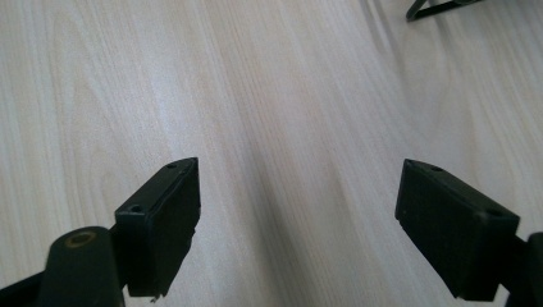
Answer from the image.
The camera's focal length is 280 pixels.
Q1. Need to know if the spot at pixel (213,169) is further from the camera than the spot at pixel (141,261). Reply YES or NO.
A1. YES

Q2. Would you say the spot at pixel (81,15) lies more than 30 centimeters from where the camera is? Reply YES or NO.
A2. NO

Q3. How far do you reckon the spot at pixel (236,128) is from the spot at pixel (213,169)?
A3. I'd say 2.4 centimeters.

